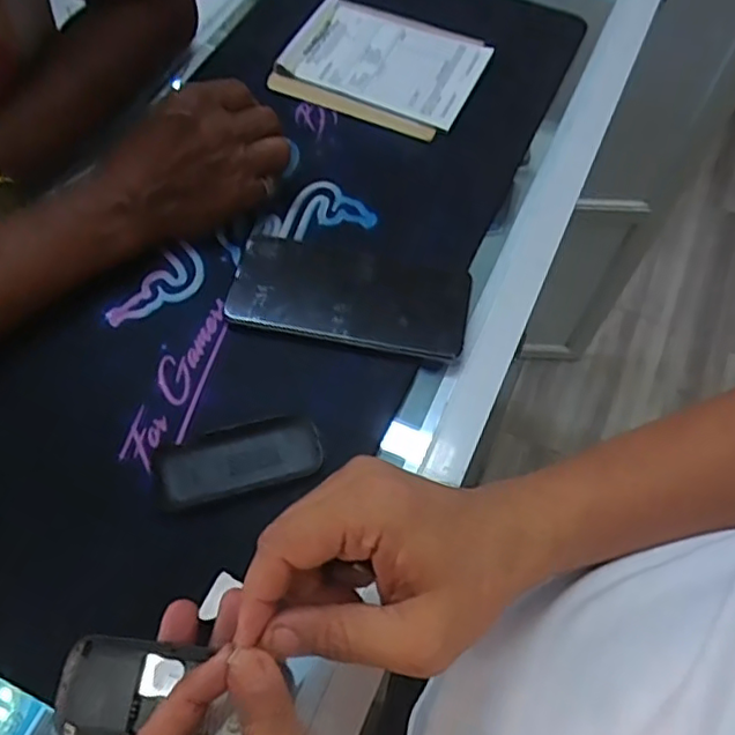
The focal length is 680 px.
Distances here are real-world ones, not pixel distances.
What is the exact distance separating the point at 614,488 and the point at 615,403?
1.37 meters

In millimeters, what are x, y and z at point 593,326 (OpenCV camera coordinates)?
(521, -95, 1577)

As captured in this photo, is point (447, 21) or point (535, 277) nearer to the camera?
point (535, 277)

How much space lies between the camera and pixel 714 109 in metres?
1.10

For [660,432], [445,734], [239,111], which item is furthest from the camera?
[239,111]

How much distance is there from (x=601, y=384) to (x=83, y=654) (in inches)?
62.10

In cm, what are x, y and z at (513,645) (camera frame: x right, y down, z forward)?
(7.0, 13.4, 32.9)

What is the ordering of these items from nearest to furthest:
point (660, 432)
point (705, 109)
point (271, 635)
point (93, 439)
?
1. point (271, 635)
2. point (660, 432)
3. point (93, 439)
4. point (705, 109)

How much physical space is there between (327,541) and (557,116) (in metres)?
0.69

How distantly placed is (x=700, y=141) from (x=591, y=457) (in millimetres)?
1008

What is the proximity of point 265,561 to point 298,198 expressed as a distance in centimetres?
33.7

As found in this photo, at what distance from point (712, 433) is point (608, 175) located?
0.97 metres

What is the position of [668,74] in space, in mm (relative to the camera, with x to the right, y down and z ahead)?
(461, -449, 1048)

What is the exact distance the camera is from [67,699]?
0.994 ft

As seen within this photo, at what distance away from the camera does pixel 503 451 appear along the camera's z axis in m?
1.58

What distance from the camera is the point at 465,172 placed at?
565 mm

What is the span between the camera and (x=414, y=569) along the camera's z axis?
27.7 centimetres

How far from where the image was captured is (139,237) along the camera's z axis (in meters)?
0.49

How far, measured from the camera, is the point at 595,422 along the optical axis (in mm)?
1647

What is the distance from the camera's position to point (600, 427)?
164.1 cm

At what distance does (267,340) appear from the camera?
0.48 metres

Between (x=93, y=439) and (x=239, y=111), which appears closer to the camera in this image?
(x=93, y=439)
